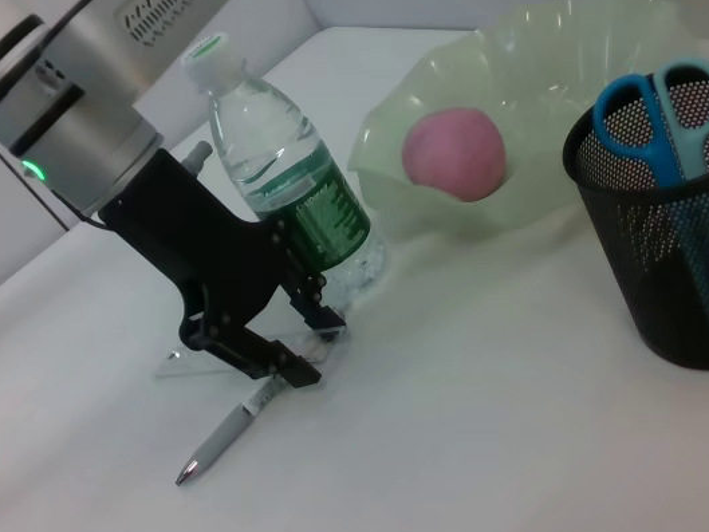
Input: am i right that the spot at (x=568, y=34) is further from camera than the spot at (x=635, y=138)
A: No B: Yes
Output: B
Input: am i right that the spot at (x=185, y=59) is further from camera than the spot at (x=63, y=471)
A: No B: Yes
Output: A
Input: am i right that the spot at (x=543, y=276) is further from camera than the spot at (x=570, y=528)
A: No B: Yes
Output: B
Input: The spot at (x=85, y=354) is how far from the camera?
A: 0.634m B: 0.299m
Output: A
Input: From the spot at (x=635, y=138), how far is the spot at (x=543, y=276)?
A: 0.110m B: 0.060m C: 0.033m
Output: A
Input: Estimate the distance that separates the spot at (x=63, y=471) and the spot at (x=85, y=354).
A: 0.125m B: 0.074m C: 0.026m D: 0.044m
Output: A
